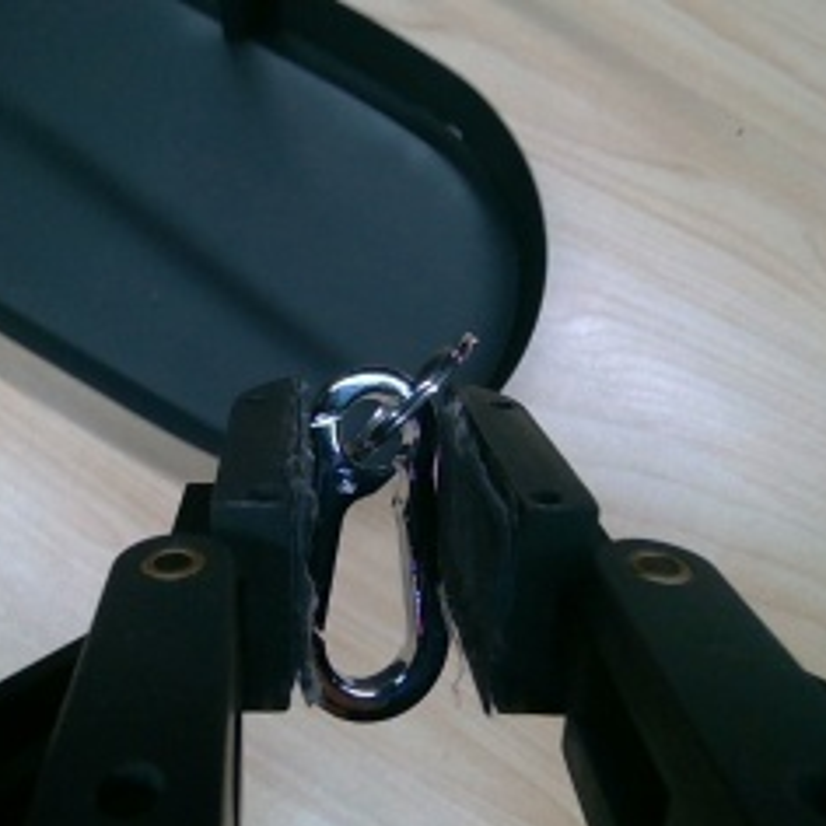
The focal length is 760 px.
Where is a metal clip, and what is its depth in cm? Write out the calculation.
Location: (344, 694)
Opposite edges: (362, 720), (394, 372)
Size in pixels = sqrt((394 - 362)^2 + (720 - 372)^2) = 349 px
True size: about 4.4 cm
Distance from the camera = focal length * true size / size in pixels = 760 * 4.4 / 349 = 9.6 cm
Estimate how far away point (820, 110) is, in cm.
29.1
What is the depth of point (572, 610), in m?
0.079
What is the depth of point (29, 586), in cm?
26.3
